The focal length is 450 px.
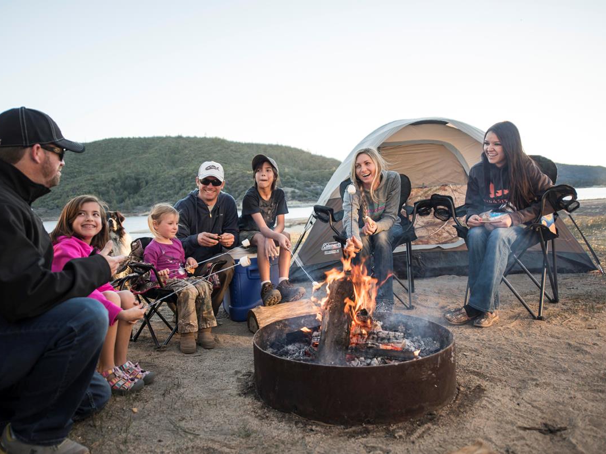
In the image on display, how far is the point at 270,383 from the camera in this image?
2326 mm

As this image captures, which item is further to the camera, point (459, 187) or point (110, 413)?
point (459, 187)

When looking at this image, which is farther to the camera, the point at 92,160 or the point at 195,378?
the point at 92,160

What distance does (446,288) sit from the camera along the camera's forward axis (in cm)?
513

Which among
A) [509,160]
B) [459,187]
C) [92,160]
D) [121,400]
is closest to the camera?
[121,400]

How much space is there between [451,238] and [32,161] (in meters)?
5.11

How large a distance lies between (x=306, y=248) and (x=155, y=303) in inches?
99.0

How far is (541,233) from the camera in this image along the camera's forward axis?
12.4ft

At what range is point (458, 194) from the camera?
19.5 feet

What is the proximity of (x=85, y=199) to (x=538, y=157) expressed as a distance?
154 inches

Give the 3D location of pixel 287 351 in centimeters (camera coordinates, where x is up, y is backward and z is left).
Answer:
(-78, -279, 10)

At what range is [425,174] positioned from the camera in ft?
19.6

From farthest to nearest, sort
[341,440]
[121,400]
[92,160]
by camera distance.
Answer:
[92,160]
[121,400]
[341,440]

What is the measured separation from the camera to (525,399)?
7.74 ft

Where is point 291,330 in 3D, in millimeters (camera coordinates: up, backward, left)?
(-703, -3030, 77)

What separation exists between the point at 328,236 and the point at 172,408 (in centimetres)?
343

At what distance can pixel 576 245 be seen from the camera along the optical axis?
544 cm

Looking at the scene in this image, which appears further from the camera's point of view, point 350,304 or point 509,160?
point 509,160

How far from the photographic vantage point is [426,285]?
5.32 meters

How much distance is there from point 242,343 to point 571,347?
2.37 meters

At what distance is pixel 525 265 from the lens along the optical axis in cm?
567

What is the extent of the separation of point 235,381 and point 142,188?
31.4 meters

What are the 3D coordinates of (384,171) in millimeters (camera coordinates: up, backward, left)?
(549, -4427, -807)
